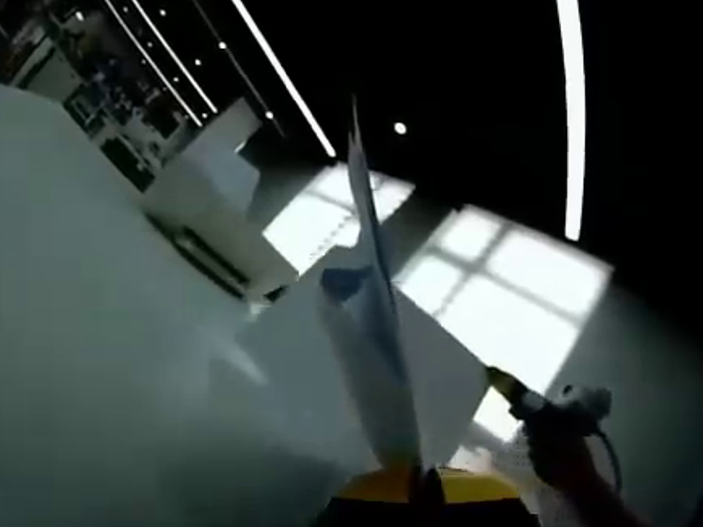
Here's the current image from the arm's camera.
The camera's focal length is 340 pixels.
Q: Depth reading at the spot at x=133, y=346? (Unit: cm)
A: 19
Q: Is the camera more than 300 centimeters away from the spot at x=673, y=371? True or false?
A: False.
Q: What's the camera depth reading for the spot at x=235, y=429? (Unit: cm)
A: 20
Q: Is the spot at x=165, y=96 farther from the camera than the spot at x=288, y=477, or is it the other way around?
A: spot at x=165, y=96
